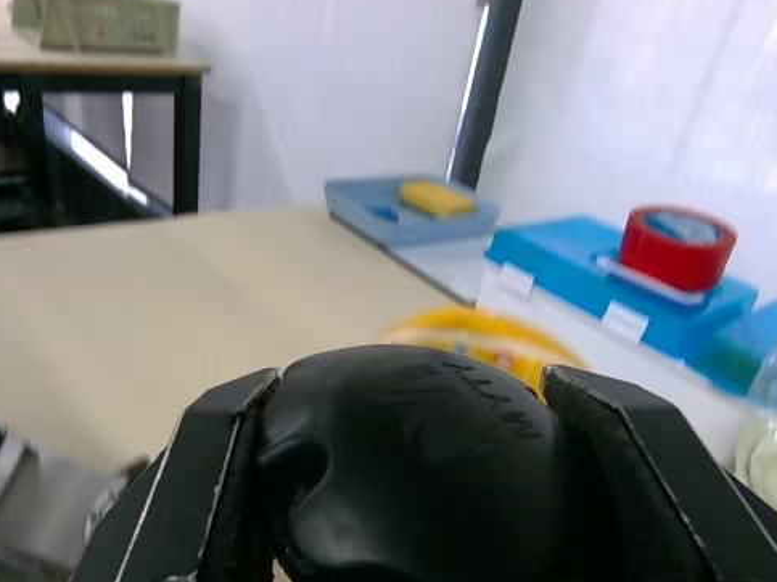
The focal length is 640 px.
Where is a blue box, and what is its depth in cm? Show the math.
Pixel: (369, 204)
Edge pixels: (331, 215), (495, 204)
Size in the image = sqrt((495 - 331)**2 + (215 - 204)**2) = 164 px
Actual size ~ 23.5 cm
Depth = focal length * actual size / size in the image = 640 * 23.5 / 164 = 91.7 cm
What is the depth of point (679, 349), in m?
0.500
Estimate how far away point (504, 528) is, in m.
0.066
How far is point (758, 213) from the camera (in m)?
0.735
